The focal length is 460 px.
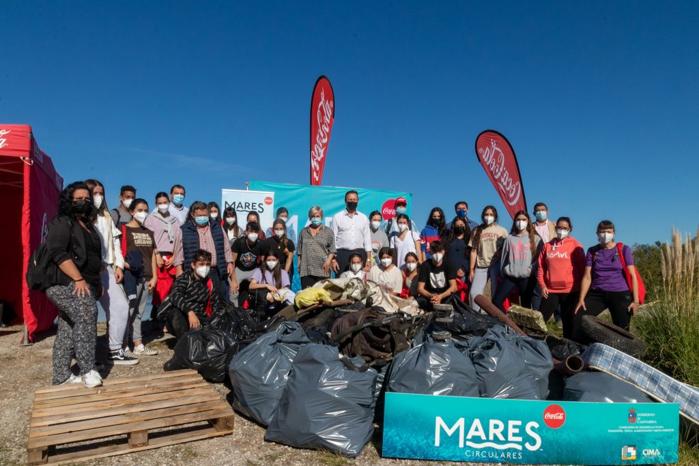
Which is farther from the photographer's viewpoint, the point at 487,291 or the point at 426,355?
the point at 487,291

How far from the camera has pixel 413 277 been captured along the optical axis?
690 centimetres

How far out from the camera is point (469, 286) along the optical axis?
664 cm

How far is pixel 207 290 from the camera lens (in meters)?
5.37

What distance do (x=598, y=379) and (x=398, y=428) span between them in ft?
4.81

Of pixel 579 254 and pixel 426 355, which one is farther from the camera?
pixel 579 254

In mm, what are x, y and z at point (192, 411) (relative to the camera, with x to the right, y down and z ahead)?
(-1095, 1245, 3203)

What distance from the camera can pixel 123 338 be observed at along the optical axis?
4992 millimetres

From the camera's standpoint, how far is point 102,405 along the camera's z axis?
3145 mm

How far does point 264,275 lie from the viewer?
21.2ft

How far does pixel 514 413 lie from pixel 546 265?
3204 mm

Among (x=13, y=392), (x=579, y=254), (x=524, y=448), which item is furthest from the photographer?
(x=579, y=254)

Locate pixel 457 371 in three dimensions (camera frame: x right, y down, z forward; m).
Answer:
(0.77, 0.99, 3.26)

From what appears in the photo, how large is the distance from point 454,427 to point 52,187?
22.9 feet

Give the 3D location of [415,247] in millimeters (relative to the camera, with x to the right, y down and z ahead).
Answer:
(1093, 238, 7602)

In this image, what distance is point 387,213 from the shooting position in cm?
954

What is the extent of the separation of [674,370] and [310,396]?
3.19 meters

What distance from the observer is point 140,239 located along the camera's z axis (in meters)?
5.41

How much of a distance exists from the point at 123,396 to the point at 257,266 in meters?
3.38

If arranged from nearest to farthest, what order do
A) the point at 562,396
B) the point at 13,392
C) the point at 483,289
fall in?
1. the point at 562,396
2. the point at 13,392
3. the point at 483,289

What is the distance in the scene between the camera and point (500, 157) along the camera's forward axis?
1045 centimetres

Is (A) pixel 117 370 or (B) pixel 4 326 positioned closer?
(A) pixel 117 370

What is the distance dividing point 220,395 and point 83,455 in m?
1.30
